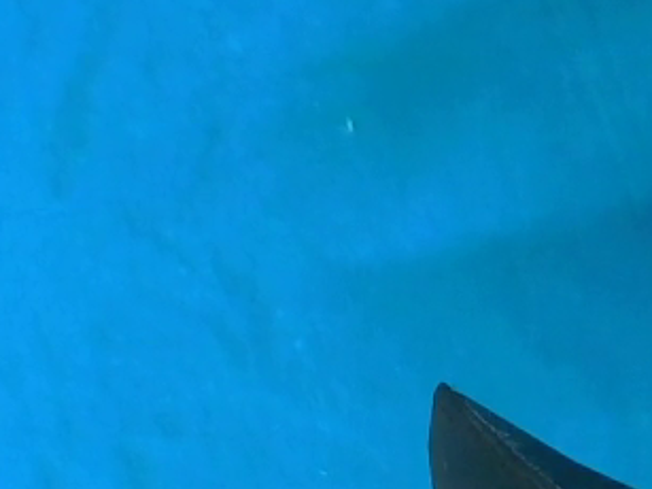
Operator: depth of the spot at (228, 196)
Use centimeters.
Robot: 22.9cm.
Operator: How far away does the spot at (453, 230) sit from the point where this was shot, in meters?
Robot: 0.212m.
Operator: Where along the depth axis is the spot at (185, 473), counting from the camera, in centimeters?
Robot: 25.4cm.
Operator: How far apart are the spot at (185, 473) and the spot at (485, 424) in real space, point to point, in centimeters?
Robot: 15.3cm.
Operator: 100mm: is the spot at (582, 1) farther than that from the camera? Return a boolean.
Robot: True
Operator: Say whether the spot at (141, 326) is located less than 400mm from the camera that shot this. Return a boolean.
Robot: True
